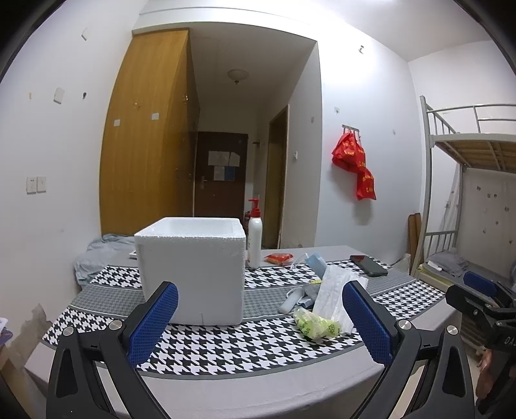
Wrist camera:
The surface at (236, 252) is 14.0 centimetres above the work surface.
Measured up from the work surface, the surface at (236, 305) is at 5.0 centimetres.
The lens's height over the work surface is 23.5 centimetres.
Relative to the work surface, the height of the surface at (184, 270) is 11.0 centimetres.
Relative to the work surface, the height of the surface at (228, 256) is 13.4 centimetres.
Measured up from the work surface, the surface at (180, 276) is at 10.0 centimetres.
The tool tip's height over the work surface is 17.6 centimetres.
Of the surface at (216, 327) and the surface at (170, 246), the surface at (216, 327) is lower.
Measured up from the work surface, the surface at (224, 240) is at 15.8 centimetres.
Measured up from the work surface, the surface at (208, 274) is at 10.5 centimetres.
